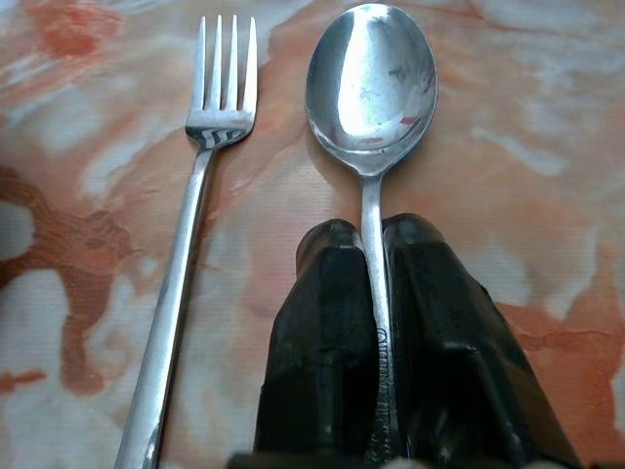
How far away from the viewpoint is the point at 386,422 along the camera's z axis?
0.08 m

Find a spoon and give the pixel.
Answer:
(371, 82)
